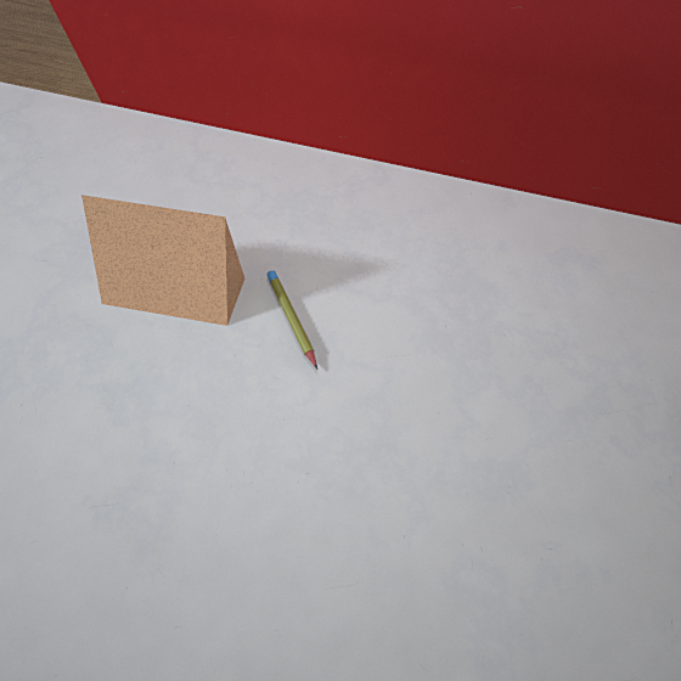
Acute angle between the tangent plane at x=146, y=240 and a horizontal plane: 56°
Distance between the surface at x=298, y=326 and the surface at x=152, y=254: 6 in
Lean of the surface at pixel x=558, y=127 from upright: 0°
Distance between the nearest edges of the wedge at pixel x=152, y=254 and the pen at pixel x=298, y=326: 1 in
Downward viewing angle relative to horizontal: 62°
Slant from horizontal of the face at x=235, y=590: 0°
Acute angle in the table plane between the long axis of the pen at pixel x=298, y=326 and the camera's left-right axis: 65°
